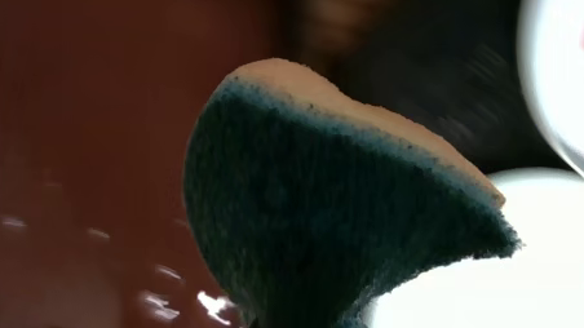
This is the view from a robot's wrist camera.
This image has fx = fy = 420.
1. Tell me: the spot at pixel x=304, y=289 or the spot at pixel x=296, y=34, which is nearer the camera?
The spot at pixel x=304, y=289.
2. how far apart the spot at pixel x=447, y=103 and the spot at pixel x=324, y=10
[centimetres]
8.1 centimeters.
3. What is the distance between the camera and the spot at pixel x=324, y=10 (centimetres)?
22.1 centimeters.
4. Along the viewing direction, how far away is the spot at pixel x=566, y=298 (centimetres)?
24.7 centimeters.
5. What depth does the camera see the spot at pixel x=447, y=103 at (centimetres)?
22.7 centimeters.
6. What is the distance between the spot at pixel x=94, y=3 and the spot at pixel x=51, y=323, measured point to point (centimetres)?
18.4 centimeters.
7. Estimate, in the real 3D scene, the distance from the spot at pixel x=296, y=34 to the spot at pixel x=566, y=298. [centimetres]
22.3 centimeters.
